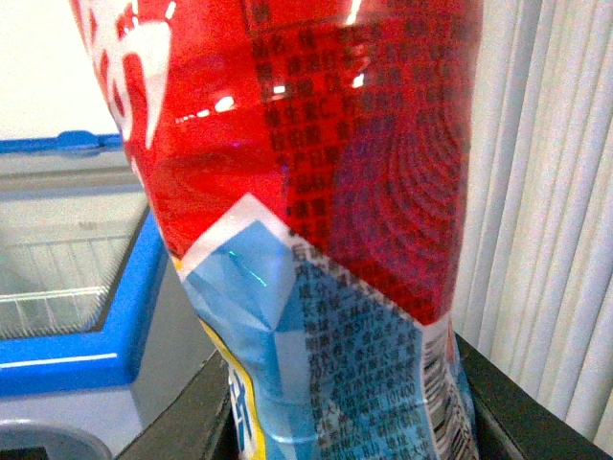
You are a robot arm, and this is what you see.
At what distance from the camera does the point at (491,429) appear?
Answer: About 6.6 centimetres.
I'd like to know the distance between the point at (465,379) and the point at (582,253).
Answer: About 43.0 centimetres.
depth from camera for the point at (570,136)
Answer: About 41.0 centimetres.
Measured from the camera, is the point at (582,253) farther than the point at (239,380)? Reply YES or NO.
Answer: YES.
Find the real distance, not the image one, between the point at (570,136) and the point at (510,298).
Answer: About 24.4 centimetres.
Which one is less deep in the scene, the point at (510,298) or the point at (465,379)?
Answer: The point at (465,379).
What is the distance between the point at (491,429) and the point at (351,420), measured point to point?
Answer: About 2.5 centimetres.
